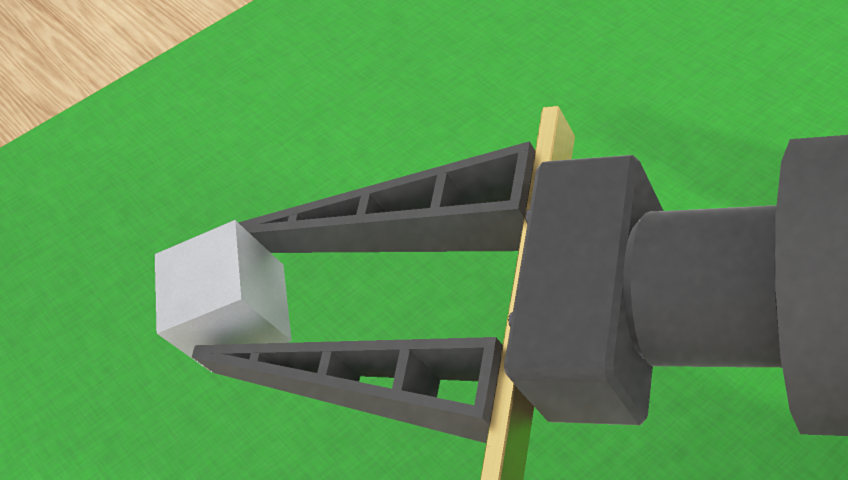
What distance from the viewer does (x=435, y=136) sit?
706mm

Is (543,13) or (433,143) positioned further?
(543,13)

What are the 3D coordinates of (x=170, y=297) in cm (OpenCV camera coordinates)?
(-8.6, 2.0, 37.9)

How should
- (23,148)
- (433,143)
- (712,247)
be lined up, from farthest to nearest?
(23,148)
(433,143)
(712,247)

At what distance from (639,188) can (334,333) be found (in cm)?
31.4

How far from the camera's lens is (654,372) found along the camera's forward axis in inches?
22.37

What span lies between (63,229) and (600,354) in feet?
1.58

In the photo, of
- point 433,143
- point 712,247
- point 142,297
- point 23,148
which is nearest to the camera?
point 712,247

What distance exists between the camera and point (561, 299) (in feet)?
1.02

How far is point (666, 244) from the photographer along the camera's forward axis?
30.3cm

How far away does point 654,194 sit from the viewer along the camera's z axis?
34.1 cm

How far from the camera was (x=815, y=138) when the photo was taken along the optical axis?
296mm

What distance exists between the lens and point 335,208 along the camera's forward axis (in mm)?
382

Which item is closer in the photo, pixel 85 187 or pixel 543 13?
pixel 85 187

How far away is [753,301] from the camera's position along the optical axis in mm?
289

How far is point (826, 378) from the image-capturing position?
27.1cm

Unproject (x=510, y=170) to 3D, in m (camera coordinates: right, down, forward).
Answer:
(0.028, -0.022, 0.360)

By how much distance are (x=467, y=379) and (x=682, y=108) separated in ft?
1.30

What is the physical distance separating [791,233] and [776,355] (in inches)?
1.59

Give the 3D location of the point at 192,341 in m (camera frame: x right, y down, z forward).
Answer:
(-0.079, 0.035, 0.381)

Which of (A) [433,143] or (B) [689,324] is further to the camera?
(A) [433,143]

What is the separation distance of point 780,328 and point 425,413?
4.25 inches

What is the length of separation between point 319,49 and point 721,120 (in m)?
0.28
